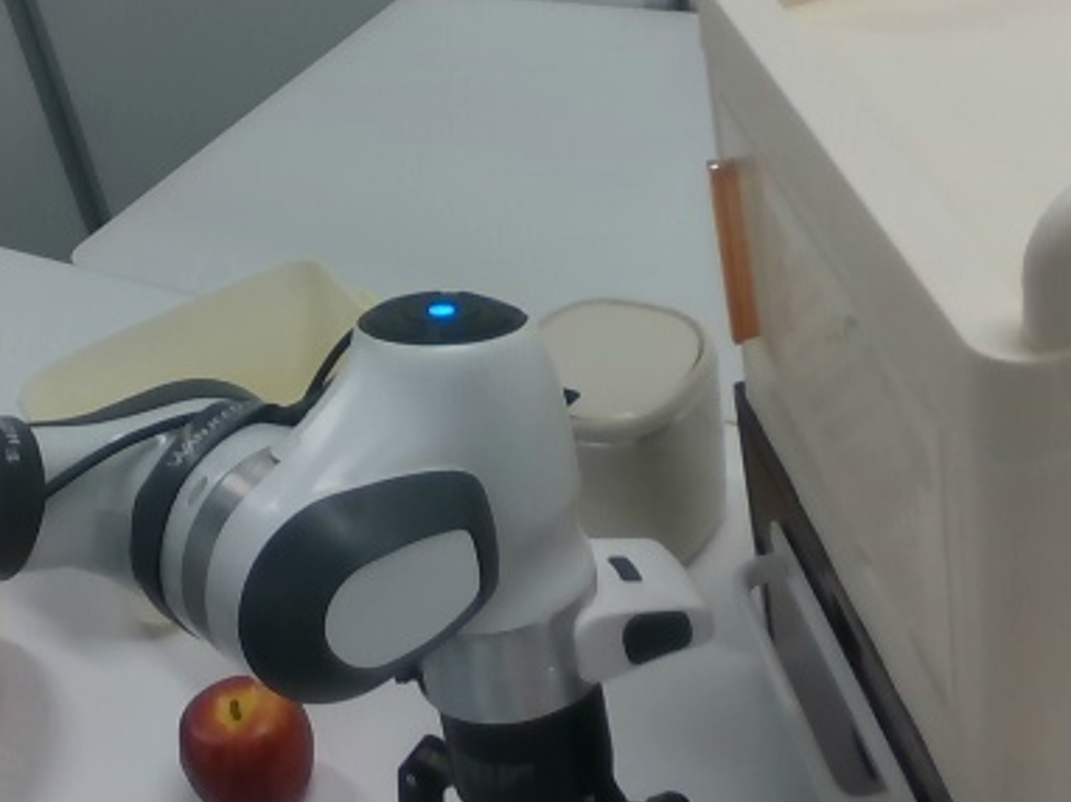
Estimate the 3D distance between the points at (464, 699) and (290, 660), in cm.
11.8
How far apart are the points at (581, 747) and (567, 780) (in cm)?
1.6
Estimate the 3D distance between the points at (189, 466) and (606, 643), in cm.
19.5
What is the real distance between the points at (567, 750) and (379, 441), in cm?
18.6
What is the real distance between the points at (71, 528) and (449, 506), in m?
0.162
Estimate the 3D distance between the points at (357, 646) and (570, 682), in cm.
12.7
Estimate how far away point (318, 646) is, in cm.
63.2
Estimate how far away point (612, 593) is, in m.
0.731
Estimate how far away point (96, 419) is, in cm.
72.4
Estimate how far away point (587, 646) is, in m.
0.718
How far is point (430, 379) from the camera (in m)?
0.658
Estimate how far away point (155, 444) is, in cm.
70.7
